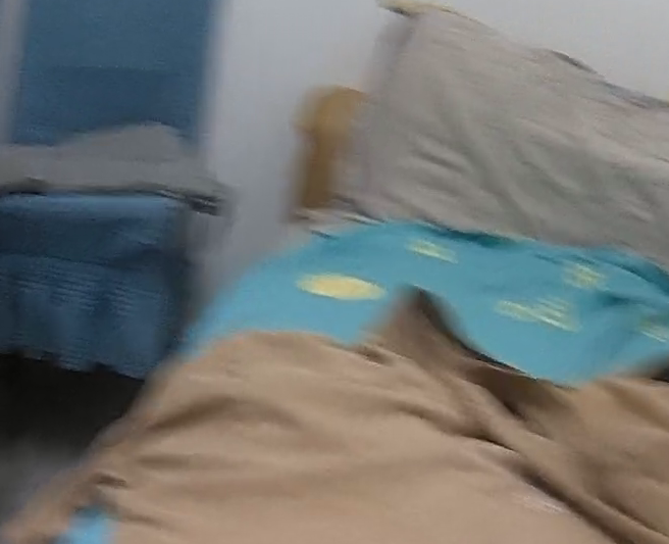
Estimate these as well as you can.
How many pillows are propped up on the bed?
There is one pillow.
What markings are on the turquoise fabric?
It has pale yellow patches on it.
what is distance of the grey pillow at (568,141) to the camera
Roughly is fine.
About 105 centimeters
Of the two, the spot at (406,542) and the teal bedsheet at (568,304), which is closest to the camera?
The spot at (406,542)
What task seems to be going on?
Possibly making the bed.
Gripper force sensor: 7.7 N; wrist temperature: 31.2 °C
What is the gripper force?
7.7 N
